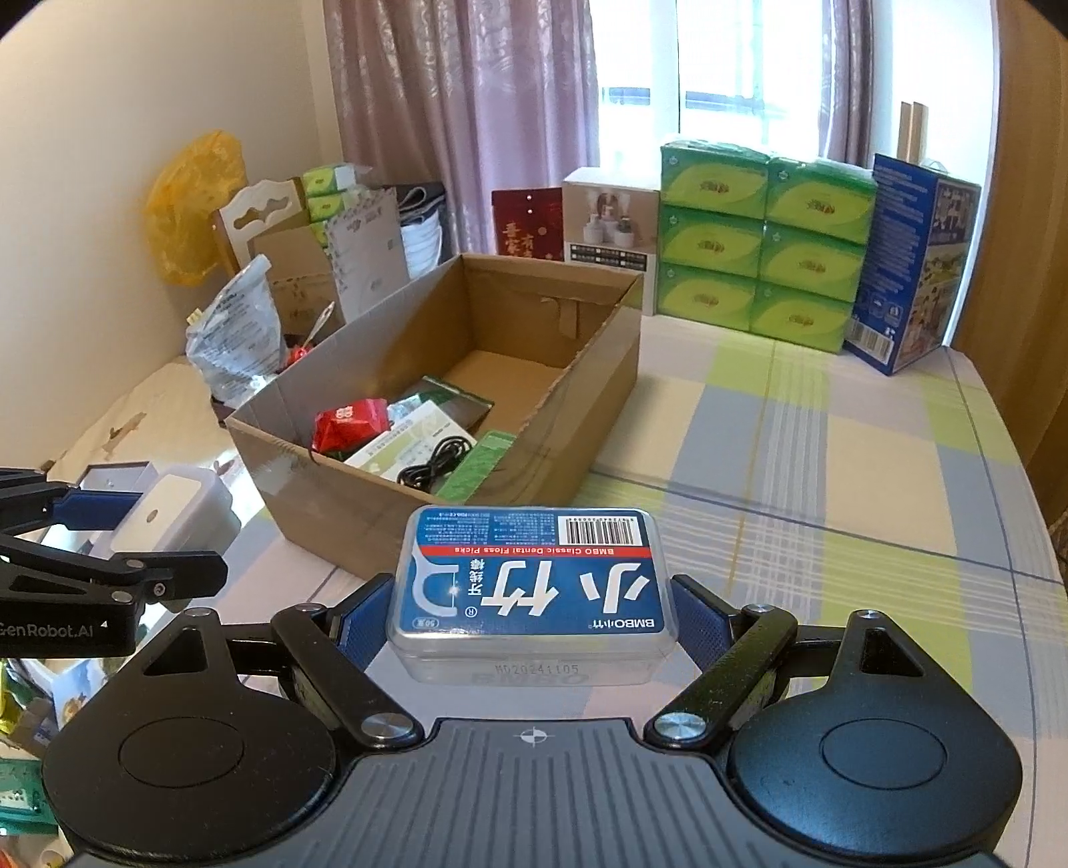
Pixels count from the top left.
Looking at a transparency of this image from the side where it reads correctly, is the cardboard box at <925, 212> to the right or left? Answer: right
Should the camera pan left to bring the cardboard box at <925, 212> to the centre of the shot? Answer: no
